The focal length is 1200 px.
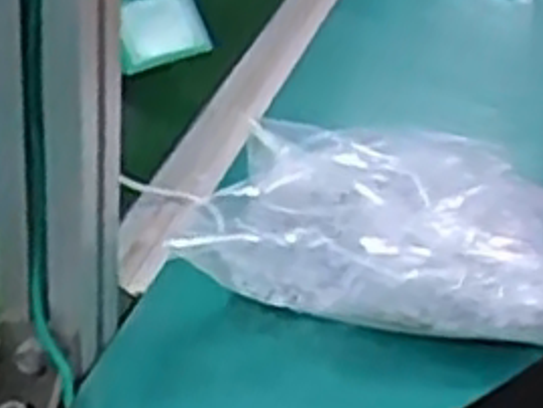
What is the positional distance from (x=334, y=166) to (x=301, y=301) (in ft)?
0.24

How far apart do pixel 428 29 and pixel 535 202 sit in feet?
1.49

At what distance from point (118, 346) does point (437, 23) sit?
56.8 cm

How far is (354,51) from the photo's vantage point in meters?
0.94

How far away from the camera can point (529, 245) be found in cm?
61.2

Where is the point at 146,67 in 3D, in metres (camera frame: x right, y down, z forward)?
(-0.086, -0.094, 0.845)

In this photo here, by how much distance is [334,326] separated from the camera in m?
0.60

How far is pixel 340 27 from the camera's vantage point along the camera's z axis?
0.93m

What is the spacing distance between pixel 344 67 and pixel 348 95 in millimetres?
41

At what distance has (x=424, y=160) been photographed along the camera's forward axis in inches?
24.62

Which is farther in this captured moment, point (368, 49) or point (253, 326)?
point (368, 49)

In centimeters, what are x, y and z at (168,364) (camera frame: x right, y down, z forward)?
(-4.8, 7.6, 56.9)

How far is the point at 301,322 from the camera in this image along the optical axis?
0.60 metres

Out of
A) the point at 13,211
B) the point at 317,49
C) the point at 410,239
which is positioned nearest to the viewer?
the point at 13,211

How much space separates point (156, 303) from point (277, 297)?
0.199ft

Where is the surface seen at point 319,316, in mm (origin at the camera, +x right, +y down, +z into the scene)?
(24, 57, 604)

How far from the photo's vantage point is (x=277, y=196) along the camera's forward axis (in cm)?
60.4

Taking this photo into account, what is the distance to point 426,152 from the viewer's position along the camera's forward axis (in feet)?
2.04

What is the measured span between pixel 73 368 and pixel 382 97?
0.53 m

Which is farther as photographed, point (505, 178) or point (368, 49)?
point (368, 49)

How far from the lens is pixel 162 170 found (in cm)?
78.9

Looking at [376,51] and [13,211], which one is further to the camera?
[376,51]

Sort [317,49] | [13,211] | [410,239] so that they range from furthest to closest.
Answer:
[317,49]
[410,239]
[13,211]
